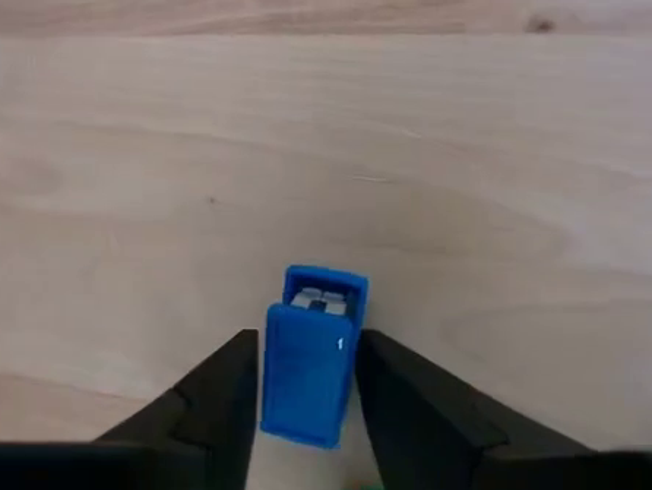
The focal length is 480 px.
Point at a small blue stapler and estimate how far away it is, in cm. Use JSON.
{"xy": [312, 351], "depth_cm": 9.2}
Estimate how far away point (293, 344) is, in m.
0.093
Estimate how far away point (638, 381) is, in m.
0.092
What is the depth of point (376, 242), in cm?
10.3
